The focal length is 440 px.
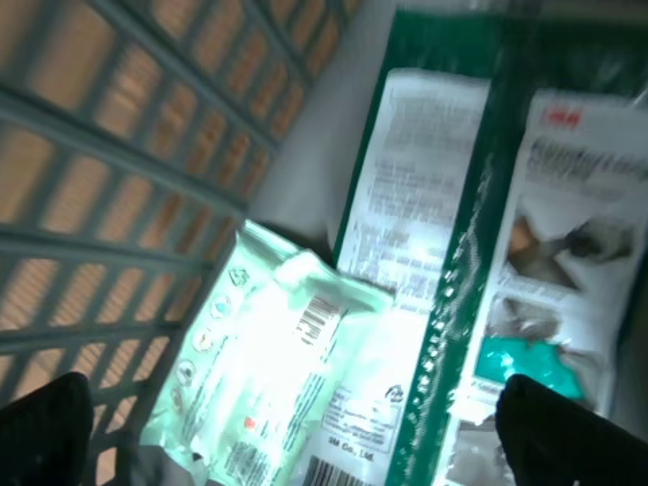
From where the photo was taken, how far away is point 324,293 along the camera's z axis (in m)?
0.216

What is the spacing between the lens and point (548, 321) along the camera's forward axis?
197 mm

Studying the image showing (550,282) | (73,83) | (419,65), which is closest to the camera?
(73,83)

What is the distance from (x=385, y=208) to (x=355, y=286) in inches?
1.60

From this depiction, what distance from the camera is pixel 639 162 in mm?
198

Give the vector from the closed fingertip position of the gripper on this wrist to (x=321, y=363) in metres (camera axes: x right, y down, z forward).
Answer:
(0.007, 0.024, 0.116)

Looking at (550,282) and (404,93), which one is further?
(404,93)

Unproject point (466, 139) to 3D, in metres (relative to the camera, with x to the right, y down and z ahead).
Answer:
(0.067, -0.049, 0.212)

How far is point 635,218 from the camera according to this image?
196 millimetres

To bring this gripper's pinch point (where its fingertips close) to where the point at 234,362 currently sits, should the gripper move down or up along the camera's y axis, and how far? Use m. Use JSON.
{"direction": "down", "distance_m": 0.025}

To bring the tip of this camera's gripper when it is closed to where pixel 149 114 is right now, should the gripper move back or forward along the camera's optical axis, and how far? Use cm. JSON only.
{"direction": "forward", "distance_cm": 5.0}

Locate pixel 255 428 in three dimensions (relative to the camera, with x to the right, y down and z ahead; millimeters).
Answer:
(-33, 90, 210)

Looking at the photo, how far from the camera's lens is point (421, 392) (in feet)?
0.667

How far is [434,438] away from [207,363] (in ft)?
0.371

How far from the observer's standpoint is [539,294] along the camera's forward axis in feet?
0.652

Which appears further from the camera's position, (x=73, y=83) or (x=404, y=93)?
(x=404, y=93)

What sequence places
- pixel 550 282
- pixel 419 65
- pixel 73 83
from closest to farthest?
1. pixel 73 83
2. pixel 550 282
3. pixel 419 65

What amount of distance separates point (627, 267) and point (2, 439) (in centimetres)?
22.3

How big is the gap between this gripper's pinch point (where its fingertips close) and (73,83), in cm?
10.3

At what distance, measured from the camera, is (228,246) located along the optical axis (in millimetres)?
225

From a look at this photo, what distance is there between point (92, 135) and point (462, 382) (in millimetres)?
178

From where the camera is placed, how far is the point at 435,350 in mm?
204

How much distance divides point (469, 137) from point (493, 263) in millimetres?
60

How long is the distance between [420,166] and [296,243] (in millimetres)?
72

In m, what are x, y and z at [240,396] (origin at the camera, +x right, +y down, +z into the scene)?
(-0.041, 0.075, 0.212)

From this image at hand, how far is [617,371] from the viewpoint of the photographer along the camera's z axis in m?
0.192

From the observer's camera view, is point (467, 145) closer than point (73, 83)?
No
